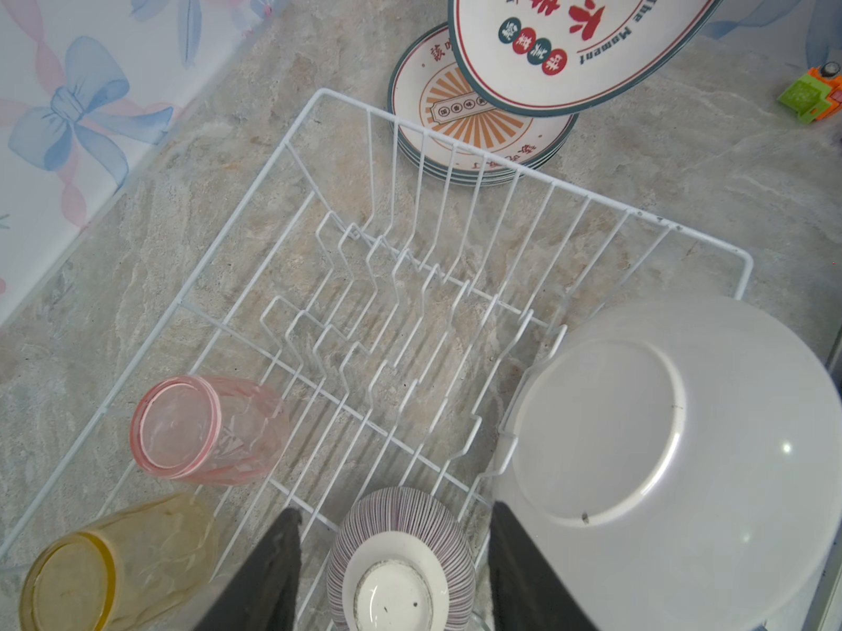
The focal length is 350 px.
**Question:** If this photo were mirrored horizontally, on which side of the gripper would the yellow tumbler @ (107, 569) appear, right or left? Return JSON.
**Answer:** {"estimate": "right"}

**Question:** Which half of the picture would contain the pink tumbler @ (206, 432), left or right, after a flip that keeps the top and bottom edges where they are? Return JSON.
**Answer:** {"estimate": "right"}

